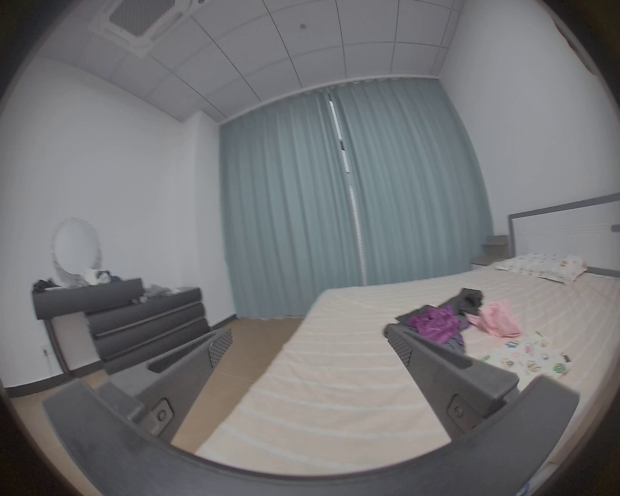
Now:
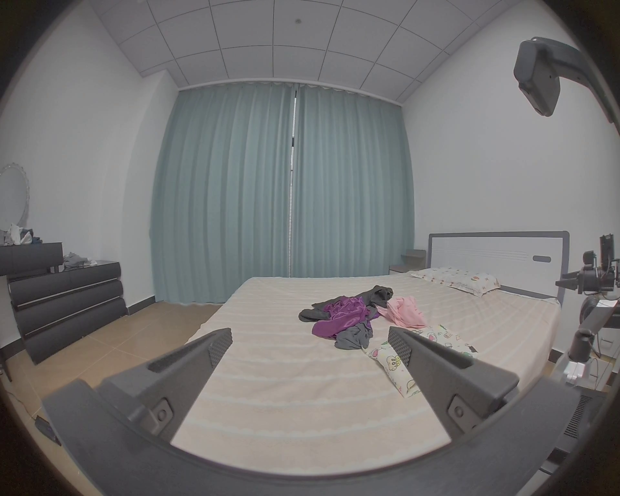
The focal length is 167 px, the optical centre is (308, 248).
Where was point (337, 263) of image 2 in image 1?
[414, 264]
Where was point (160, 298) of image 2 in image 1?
[242, 315]
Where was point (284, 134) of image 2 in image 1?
[331, 139]
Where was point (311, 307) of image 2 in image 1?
[395, 321]
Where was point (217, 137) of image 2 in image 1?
[268, 159]
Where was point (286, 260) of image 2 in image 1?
[360, 267]
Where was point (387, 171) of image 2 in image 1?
[447, 152]
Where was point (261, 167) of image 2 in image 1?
[317, 178]
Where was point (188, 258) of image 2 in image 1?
[262, 276]
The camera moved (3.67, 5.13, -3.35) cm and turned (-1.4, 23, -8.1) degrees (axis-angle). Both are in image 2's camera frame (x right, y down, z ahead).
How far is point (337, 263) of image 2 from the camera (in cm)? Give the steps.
Match in image 1: (414, 264)
Lens distortion: too large to triangulate
Estimated depth ≈ 185.9 cm
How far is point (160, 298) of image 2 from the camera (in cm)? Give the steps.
Match in image 1: (242, 315)
Lens distortion: too large to triangulate
Estimated depth ≈ 157.1 cm
